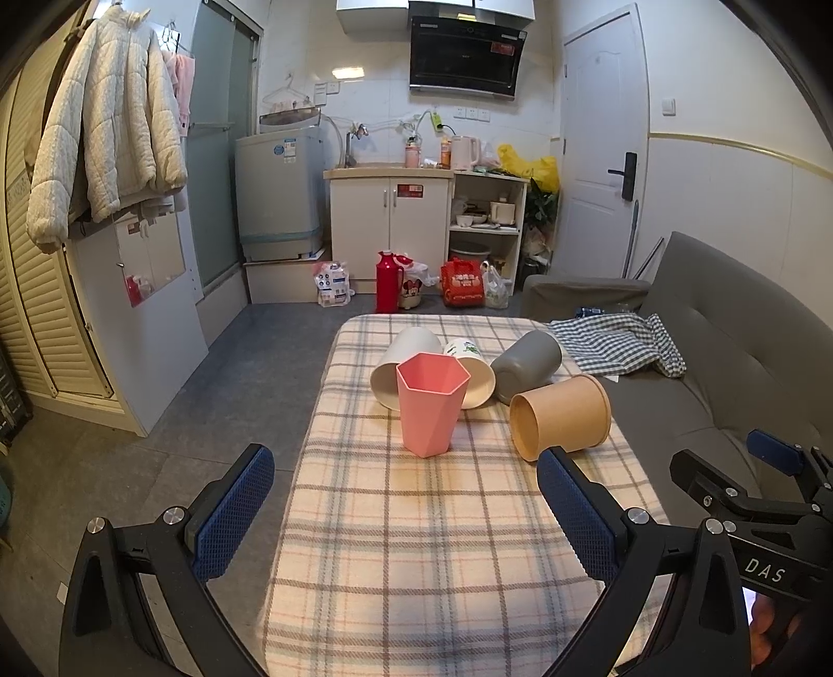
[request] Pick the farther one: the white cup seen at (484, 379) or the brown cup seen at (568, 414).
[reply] the white cup
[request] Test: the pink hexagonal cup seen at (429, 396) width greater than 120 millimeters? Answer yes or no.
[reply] no
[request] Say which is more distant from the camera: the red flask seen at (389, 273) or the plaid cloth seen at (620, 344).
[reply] the red flask
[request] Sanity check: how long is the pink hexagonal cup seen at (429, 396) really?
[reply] 105 millimeters
